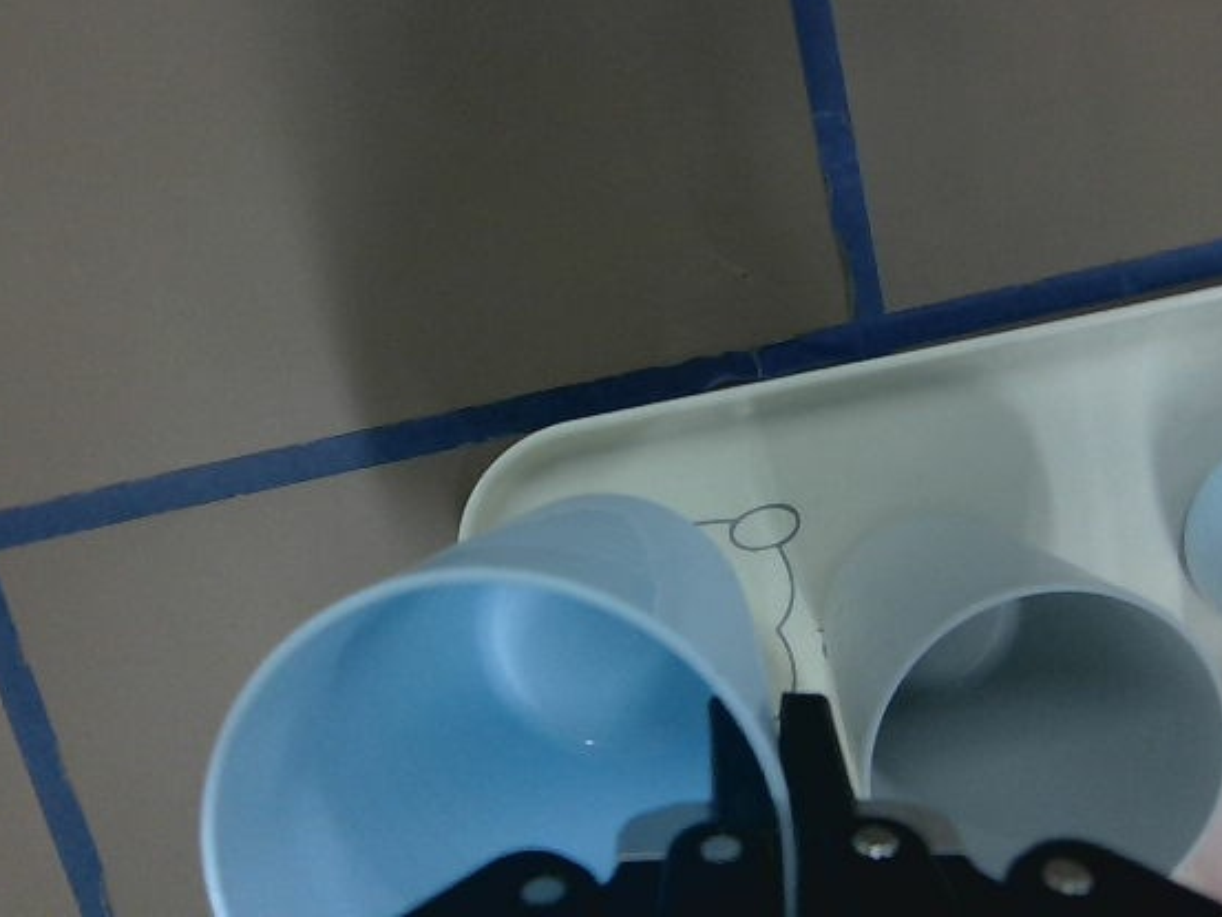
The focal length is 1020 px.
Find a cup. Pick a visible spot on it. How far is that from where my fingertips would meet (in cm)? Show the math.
Where the fingertips would meet: at (768, 758), depth ≈ 16.0 cm
Cup: at (1024, 701), depth ≈ 24.6 cm
Forward = object depth - fingertip depth = 24.6 - 16.0 = 8.6 cm
Right of the fingertips ≈ 6.8 cm
Down from the fingertips ≈ 1.7 cm
Total distance = sqrt(forward^2 + right^2 + down^2) = sqrt(8.6^2 + 6.8^2 + 1.7^2) = 11.1 cm
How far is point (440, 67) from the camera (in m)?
0.24
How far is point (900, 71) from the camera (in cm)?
25.7
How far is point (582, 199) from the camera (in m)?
0.25
